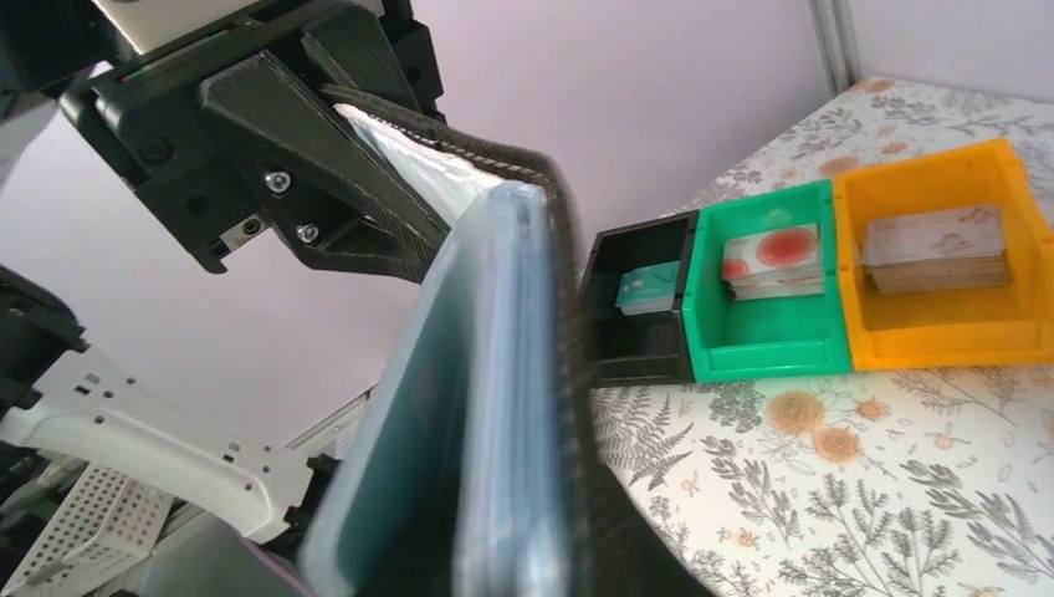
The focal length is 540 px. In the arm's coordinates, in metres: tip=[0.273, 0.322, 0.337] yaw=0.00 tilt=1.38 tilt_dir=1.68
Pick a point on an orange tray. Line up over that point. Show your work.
Orange tray: pixel (978, 326)
Where the gripper would land: below the picture
Offset right in the picture: about 0.185 m
Offset up in the picture: about 0.221 m
Picture right, in the arm's axes = (cos(yaw), sin(yaw)) = (cos(0.00), sin(0.00)) = (1.000, 0.000)
Picture up, in the arm's axes = (-sin(yaw), cos(yaw)) = (0.000, 1.000)
Move = offset right * picture right + offset up * picture up = 0.185 * (1.000, 0.000) + 0.221 * (0.000, 1.000) = (0.185, 0.221) m
Goal = tip + move = (0.273, 0.322) + (0.185, 0.221) = (0.458, 0.543) m
Distance to move = sqrt(0.185^2 + 0.221^2) = 0.288 m
Lined up before the move (within 0.02 m)? 0.288 >= 0.02, so no
